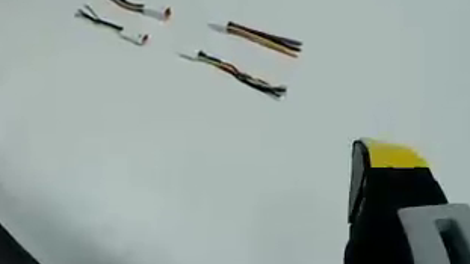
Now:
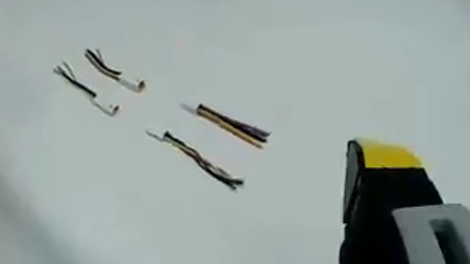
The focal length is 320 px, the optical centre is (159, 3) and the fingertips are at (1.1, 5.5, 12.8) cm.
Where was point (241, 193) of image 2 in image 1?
[283, 101]
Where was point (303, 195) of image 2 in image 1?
[344, 98]
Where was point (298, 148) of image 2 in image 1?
[332, 57]
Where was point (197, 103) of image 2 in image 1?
[226, 21]
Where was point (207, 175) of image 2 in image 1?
[247, 87]
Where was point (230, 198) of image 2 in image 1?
[271, 106]
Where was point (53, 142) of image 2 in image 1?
[84, 79]
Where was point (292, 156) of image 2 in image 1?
[328, 64]
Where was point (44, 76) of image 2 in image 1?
[66, 20]
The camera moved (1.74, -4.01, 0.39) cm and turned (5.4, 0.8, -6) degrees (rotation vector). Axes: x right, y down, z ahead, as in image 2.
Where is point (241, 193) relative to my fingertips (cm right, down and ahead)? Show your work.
Same point in image 1: (283, 101)
Lens distortion: too large to triangulate
Depth by eye: about 19.4 cm
Right of the camera: about 5.8 cm
Down from the camera: about 13.6 cm
Offset = (right, down, depth) - fingertips = (5.8, 13.6, 19.4) - (1.1, 5.5, 12.8) = (4.7, 8.1, 6.6) cm
Between the fingers? no
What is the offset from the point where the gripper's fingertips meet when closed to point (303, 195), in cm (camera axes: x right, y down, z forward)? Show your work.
Same point in image 1: (344, 98)
Lens distortion: too large to triangulate
Depth by eye: about 18.3 cm
Right of the camera: about 10.3 cm
Down from the camera: about 13.9 cm
Offset = (right, down, depth) - fingertips = (10.3, 13.9, 18.3) - (1.1, 5.5, 12.8) = (9.2, 8.4, 5.5) cm
Between the fingers? no
